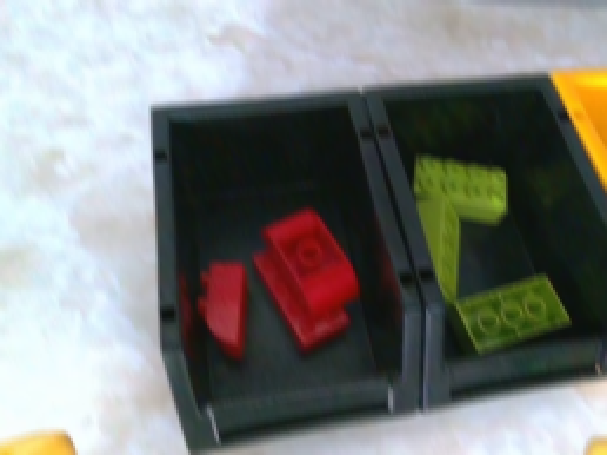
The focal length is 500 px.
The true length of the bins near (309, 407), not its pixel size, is 7.1 inches.
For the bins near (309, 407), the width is 4.7 inches.
